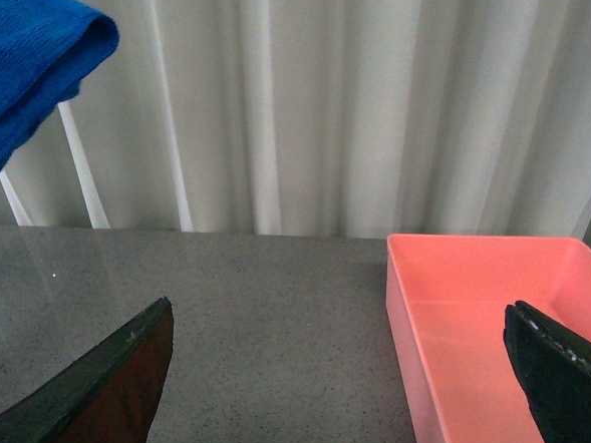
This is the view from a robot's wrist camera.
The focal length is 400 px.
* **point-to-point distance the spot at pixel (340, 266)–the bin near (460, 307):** 18.1 cm
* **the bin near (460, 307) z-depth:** 53.7 cm
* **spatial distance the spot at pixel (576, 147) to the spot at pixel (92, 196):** 79.2 cm
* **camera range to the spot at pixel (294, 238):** 69.9 cm
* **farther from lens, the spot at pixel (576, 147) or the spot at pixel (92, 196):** the spot at pixel (92, 196)
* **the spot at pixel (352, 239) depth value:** 69.2 cm
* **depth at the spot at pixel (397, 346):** 45.5 cm
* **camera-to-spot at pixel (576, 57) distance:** 56.0 cm
